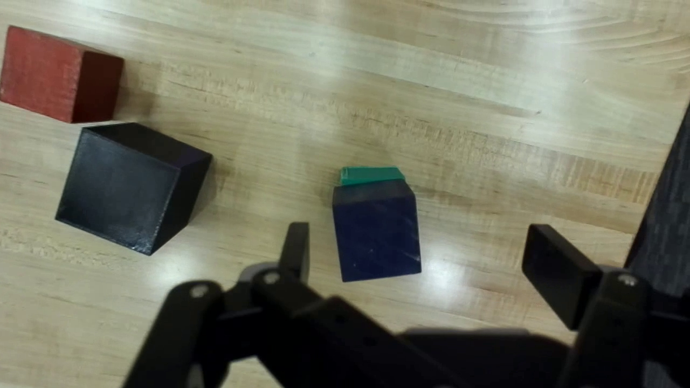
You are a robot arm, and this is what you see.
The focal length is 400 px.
[request] If you stretched a string from the orange block at x=42, y=75 straight to the green block at x=372, y=174, how long would it be?
[a] 23.0cm
[b] 37.6cm
[reply] [a]
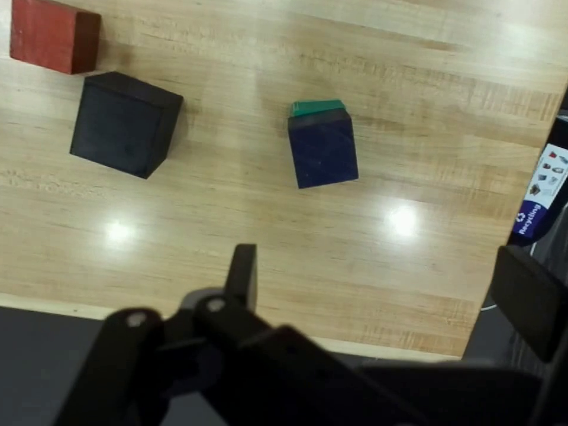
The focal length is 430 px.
[request] If you stretched a string from the larger black block at x=121, y=126 straight to the point at x=539, y=26, how long would it be?
[a] 65.4cm
[b] 22.1cm
[c] 12.8cm
[d] 38.0cm
[reply] [d]
